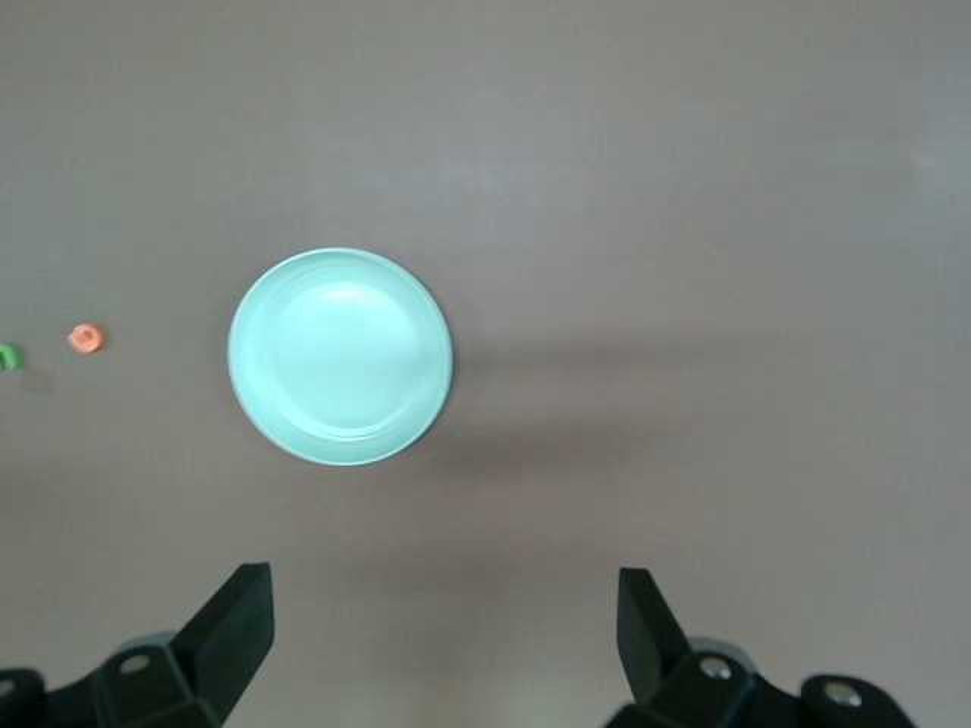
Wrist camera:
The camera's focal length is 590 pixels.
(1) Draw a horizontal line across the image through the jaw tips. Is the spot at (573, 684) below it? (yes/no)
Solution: Yes
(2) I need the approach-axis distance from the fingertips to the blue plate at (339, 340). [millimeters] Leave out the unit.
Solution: 389
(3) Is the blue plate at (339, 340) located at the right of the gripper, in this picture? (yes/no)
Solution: No
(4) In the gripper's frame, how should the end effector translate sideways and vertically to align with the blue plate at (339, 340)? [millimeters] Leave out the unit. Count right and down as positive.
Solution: -125, -39
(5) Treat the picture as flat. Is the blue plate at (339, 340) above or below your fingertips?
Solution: Above
